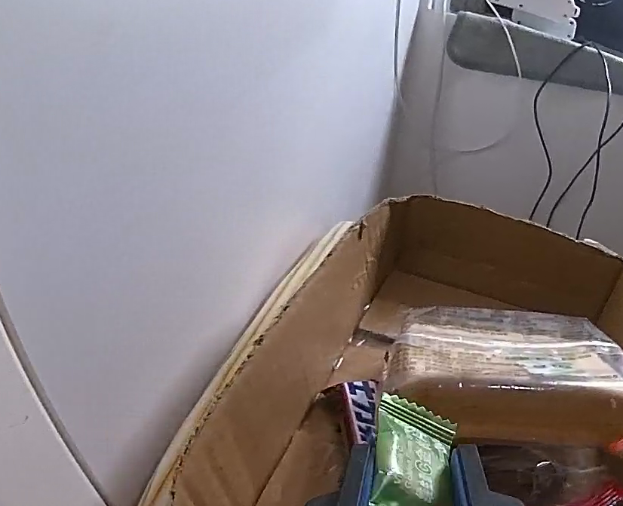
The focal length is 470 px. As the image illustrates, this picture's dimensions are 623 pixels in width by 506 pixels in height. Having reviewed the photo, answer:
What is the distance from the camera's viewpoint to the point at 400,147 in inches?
26.85

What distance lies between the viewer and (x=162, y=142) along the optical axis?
18.1cm

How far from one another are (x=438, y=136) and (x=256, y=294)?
1.489 feet

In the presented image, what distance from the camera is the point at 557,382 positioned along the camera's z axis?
0.163 meters

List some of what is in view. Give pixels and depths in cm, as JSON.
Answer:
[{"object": "green packet", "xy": [410, 476], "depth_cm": 10.0}, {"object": "white power strip", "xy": [533, 4], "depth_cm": 57.3}, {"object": "white wall", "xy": [197, 125], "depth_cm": 20.3}]

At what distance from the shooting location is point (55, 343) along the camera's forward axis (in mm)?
140

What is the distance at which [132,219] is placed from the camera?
0.174 m

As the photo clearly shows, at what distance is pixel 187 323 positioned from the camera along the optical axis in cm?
23.0

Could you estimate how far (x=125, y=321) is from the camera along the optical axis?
180mm

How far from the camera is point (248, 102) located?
243mm

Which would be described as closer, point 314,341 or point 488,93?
point 314,341

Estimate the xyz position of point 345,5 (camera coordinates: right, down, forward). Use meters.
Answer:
(0.016, -0.198, 0.334)

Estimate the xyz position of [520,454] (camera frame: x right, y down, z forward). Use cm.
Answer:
(8.3, 8.1, 16.1)

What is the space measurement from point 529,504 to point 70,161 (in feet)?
0.690

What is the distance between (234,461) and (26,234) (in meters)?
0.109

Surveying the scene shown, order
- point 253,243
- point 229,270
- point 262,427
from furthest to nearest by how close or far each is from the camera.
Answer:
1. point 253,243
2. point 229,270
3. point 262,427

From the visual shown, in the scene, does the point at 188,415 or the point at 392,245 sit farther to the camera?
the point at 392,245

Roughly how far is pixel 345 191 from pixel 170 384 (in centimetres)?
31.4
